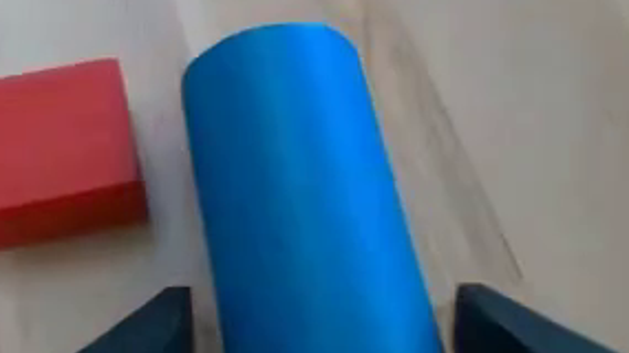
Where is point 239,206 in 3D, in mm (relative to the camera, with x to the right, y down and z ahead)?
(-11, 4, 103)

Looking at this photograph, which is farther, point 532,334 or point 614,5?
point 614,5

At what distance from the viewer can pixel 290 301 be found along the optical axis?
98 mm

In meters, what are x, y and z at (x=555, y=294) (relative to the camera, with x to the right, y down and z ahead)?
(0.043, 0.021, 0.132)

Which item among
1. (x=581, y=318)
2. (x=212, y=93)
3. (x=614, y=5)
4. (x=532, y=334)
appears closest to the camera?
(x=532, y=334)

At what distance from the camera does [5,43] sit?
13.8 centimetres

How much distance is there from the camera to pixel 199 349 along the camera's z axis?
118 mm

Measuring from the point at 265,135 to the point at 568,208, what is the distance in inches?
2.62

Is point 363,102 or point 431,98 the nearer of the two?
point 363,102

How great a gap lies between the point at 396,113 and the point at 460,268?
3.3 cm

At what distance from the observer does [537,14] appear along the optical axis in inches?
6.24

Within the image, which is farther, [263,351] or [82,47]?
[82,47]

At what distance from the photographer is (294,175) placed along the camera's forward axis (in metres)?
0.103

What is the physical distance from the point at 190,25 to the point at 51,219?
0.051 meters

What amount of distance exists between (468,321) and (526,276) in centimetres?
3.7

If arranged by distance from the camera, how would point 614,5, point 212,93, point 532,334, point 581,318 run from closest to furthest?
point 532,334
point 212,93
point 581,318
point 614,5

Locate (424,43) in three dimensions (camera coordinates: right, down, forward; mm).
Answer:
(23, -28, 151)

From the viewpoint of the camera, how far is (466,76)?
0.489 feet

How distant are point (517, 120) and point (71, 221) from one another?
3.46 inches

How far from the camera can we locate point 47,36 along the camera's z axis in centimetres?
14.0

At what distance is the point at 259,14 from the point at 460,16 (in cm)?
4.3

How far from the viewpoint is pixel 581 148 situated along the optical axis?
145 mm

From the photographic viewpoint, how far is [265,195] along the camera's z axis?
0.335ft
